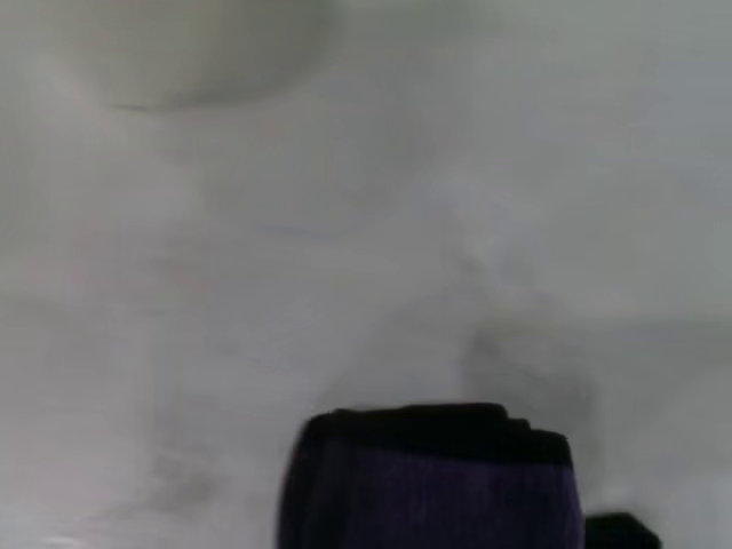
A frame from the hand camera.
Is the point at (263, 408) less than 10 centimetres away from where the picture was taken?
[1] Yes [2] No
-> [2] No
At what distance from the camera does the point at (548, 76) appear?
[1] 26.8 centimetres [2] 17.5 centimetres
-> [1] 26.8 centimetres
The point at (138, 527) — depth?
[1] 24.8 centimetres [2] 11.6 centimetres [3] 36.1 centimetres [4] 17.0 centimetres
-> [1] 24.8 centimetres
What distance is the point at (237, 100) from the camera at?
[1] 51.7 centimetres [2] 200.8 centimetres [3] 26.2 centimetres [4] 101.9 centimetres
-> [3] 26.2 centimetres
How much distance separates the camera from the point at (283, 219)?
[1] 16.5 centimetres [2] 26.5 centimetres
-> [2] 26.5 centimetres
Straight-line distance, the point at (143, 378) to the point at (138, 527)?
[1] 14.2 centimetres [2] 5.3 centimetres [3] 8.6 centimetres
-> [2] 5.3 centimetres
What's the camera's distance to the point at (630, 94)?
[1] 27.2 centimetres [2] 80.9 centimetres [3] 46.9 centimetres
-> [1] 27.2 centimetres
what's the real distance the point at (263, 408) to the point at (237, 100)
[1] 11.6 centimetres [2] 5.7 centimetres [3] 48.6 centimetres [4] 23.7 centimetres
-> [1] 11.6 centimetres
